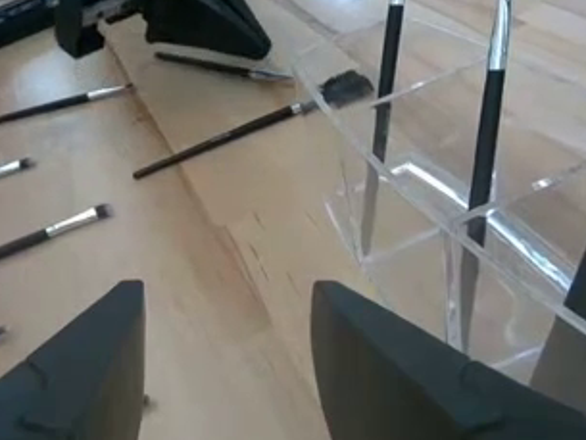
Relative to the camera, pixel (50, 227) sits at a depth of 342 mm.
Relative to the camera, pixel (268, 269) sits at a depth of 294 mm.
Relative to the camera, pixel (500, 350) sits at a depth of 245 mm.
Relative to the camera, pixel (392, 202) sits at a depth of 313 mm.
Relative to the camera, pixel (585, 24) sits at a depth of 400 mm.
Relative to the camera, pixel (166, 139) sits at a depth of 395 mm.
